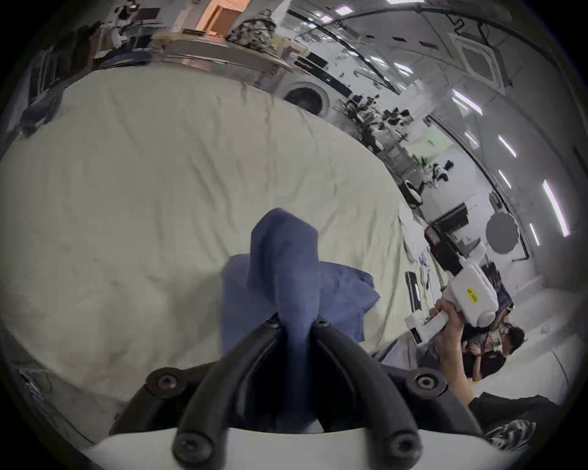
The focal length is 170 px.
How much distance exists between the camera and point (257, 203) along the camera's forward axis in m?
0.330

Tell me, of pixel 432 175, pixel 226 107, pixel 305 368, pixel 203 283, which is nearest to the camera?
pixel 305 368

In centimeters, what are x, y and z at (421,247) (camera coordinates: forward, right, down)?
(73.8, 65.0, 6.2)

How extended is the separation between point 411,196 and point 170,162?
14.569 feet

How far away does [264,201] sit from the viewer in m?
0.343

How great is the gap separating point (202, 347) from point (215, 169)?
30.4 cm

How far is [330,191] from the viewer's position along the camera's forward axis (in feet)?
1.641

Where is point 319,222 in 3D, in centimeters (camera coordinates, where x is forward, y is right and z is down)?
(40.9, 5.9, -3.0)

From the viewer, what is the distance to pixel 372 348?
321 mm

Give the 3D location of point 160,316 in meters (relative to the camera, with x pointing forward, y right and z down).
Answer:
(0.155, -0.162, 0.098)

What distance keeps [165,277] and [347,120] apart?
22.483 feet

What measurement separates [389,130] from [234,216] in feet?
15.951

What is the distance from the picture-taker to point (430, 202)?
12.410ft

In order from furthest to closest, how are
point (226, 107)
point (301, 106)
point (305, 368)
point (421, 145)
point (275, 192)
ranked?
point (421, 145)
point (301, 106)
point (226, 107)
point (275, 192)
point (305, 368)

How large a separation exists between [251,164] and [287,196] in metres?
0.112

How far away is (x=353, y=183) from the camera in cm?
62.5

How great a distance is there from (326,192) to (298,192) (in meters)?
0.109

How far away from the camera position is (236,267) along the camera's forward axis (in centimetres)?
24.4

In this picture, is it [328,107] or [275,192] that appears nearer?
[275,192]

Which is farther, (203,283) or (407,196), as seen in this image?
(407,196)

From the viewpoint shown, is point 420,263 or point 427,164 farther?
point 427,164

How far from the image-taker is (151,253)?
0.180 m

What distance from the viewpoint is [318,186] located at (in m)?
0.476
